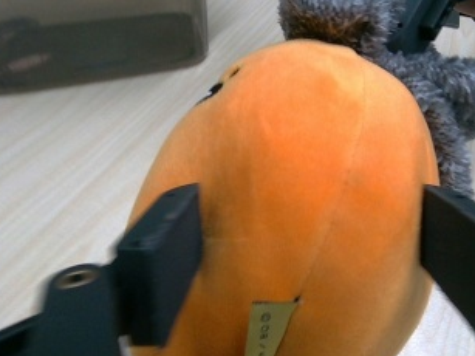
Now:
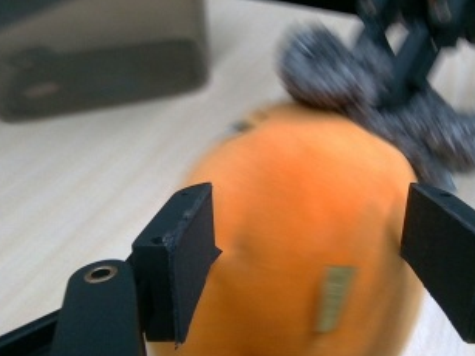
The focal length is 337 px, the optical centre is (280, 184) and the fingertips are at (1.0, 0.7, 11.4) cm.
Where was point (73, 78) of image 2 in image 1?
[63, 49]
